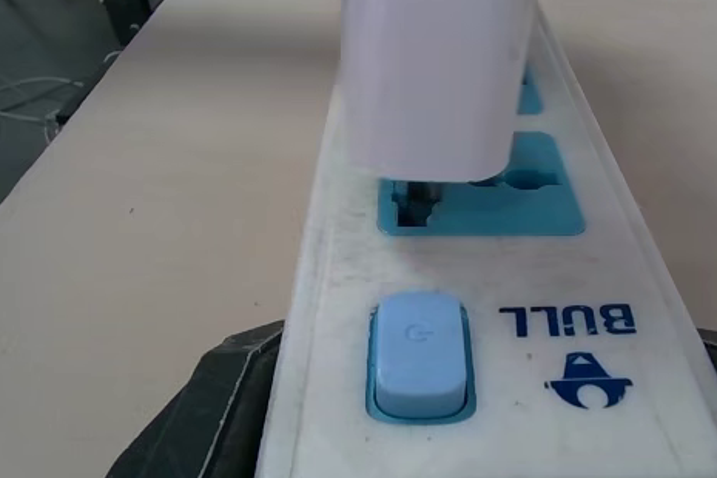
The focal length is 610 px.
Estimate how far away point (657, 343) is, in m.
0.074
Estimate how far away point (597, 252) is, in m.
0.086
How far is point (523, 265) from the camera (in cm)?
8.4
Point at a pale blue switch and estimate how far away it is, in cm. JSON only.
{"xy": [420, 344], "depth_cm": 7.1}
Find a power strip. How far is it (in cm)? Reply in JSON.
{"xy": [602, 458], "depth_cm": 6.4}
